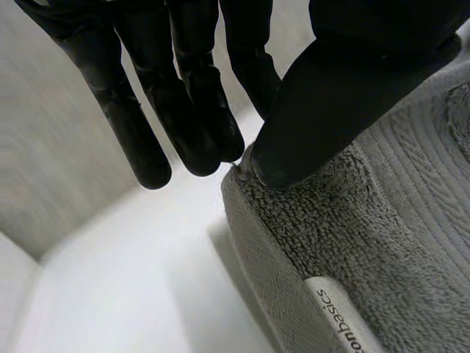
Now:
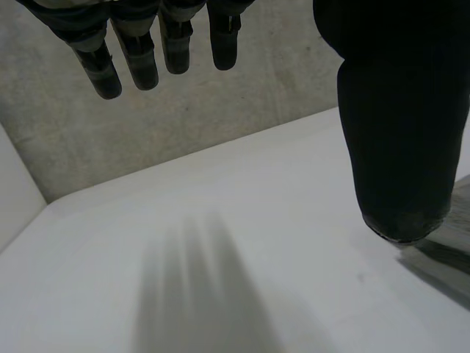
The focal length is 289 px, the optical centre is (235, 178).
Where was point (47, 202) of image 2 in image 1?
[37, 260]
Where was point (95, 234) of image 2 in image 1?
[112, 277]
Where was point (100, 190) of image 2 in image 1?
[92, 229]
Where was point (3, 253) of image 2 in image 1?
[15, 330]
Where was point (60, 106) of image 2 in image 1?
[18, 154]
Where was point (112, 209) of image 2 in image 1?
[117, 246]
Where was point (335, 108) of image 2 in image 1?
hidden
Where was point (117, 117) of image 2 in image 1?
[85, 148]
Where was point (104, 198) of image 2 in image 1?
[101, 236]
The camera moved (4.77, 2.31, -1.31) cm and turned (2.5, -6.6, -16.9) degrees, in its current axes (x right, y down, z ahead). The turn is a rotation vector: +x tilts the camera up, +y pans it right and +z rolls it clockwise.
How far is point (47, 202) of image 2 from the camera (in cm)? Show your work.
Same point in image 1: (37, 260)
Lens distortion: small
With the camera's turn undone = (37, 260) rotated by (-2.5, 6.6, 16.9) degrees = (65, 214)
Shift in x = 65 - 47 = 18 px
Pixels from centre = 65 - 235 = -170 px
Depth = (focal length * move right - pixels from centre * move ahead) / shift = (289 * 4.77 - (-170) * (-1.31)) / 18 = (1378.53 - 222.7) / 18 = 1155.83 / 18 = 64.2 cm
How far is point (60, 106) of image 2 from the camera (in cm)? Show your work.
Same point in image 1: (18, 154)
Lens distortion: small
With the camera's turn undone = (18, 154) rotated by (-2.5, 6.6, 16.9) degrees = (80, 115)
Shift in x = 80 - 60 = 20 px
Pixels from centre = 80 - 235 = -155 px
Depth = (focal length * move right - pixels from centre * move ahead) / shift = (289 * 4.77 - (-155) * (-1.31)) / 20 = (1378.53 - 203.05) / 20 = 1175.48 / 20 = 58.8 cm
